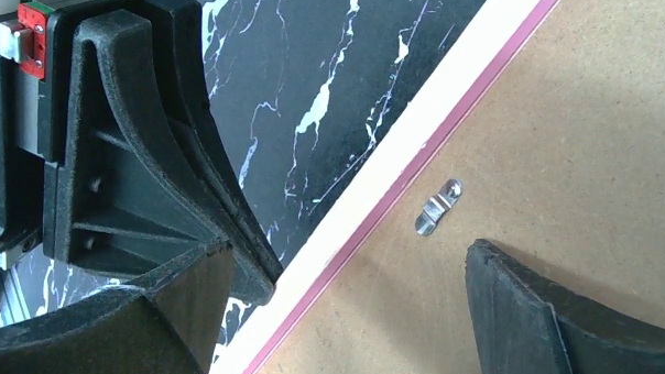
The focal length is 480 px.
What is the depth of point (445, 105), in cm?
15.7
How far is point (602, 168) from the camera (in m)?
0.130
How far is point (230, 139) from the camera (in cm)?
27.0
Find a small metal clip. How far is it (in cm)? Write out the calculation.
Location: (443, 201)
Edges: (417, 232), (458, 181)
Size in pixels = √((458 − 417)² + (232 − 181)²) = 65 px
Actual size ≈ 2.3 cm
Depth = focal length × actual size ÷ size in pixels = 480 × 2.3 ÷ 65 = 17.0 cm
